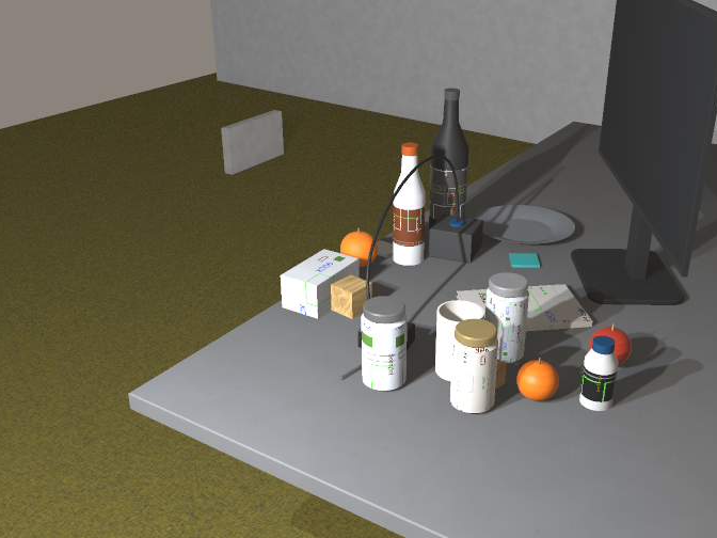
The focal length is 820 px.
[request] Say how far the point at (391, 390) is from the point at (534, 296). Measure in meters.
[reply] 0.38
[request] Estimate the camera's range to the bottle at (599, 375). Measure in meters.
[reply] 1.13
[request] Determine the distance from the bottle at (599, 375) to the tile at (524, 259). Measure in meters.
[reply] 0.49
